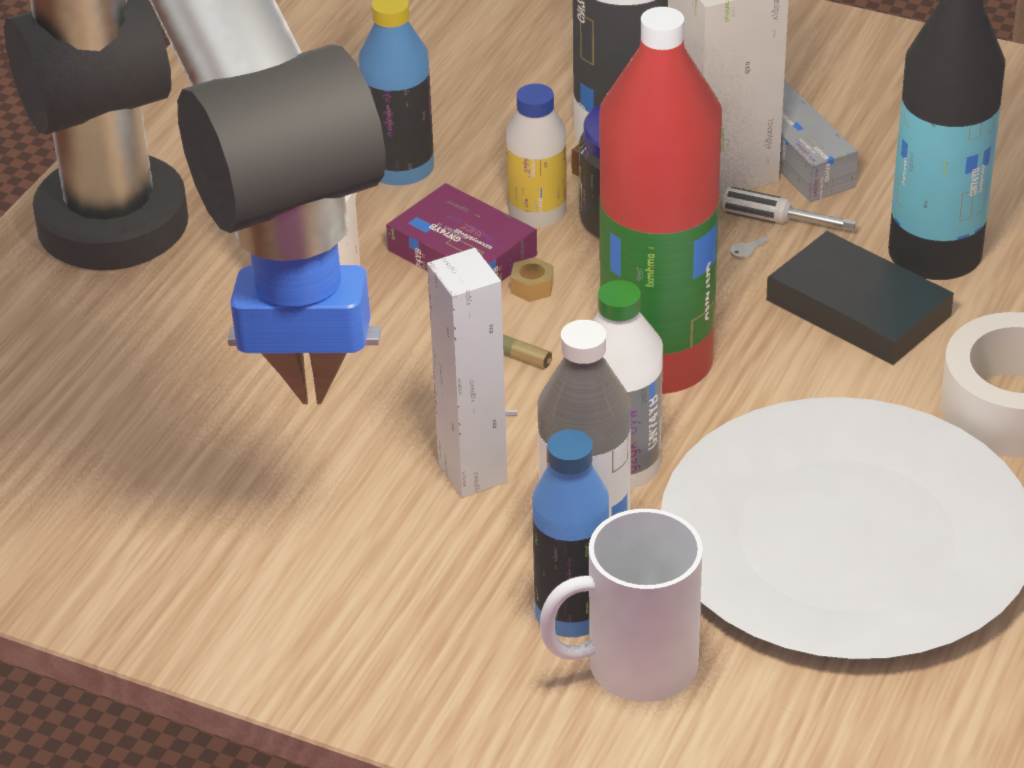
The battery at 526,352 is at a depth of 2.03 metres.
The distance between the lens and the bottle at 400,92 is 2.15 metres.
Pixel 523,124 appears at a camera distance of 2.11 metres.
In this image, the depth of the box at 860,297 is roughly 2.05 metres.
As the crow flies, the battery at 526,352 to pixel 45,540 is 0.40 metres.
